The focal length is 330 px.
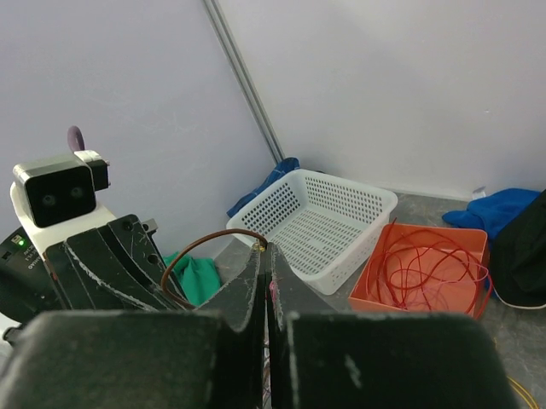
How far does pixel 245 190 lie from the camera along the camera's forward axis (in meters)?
1.053

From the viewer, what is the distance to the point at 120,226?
234 millimetres

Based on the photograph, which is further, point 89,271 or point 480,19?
point 480,19

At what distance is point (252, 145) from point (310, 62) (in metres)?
0.332

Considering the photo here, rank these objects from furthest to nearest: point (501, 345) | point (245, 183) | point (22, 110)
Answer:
point (245, 183) → point (22, 110) → point (501, 345)

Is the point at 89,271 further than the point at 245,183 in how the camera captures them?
No

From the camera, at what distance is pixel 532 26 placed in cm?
49.2

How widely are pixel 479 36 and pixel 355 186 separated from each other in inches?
13.72

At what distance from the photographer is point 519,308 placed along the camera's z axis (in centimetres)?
50.7

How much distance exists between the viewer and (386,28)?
628 mm

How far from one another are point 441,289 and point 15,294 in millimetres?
595

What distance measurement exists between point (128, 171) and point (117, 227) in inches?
24.82

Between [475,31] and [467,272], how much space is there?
0.405m

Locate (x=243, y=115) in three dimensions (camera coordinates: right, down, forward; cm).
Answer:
(-8.4, -27.0, 100.0)

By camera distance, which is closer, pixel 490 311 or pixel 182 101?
pixel 490 311

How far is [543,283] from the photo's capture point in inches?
18.26

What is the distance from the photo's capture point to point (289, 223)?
2.957ft

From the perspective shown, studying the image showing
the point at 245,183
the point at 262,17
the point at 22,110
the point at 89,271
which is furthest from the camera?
the point at 245,183

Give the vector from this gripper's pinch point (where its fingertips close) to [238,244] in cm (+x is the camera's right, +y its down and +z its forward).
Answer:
(-9.0, 8.7, 78.1)

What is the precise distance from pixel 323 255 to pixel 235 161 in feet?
1.381

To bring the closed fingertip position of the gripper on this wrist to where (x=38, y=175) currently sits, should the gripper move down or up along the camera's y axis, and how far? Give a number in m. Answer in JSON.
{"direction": "up", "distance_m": 0.040}

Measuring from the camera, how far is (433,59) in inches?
23.93

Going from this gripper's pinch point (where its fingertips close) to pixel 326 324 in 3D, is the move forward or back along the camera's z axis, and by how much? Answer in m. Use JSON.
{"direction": "back", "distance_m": 0.116}

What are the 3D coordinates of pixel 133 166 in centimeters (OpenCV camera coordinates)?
(-33.8, -9.5, 81.4)

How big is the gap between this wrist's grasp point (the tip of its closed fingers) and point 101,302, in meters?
0.122

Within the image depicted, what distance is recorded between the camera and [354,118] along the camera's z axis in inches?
32.13

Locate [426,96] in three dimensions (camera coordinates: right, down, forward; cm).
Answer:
(31.0, -21.7, 66.1)
